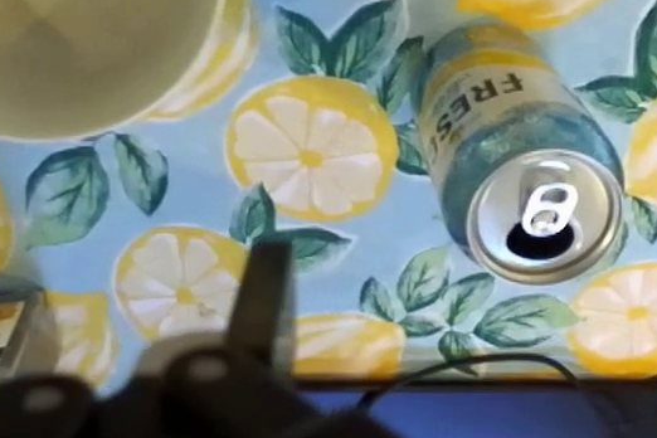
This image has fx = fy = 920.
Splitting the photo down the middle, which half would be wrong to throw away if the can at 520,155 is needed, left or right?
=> right
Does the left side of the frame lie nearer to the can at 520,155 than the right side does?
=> no
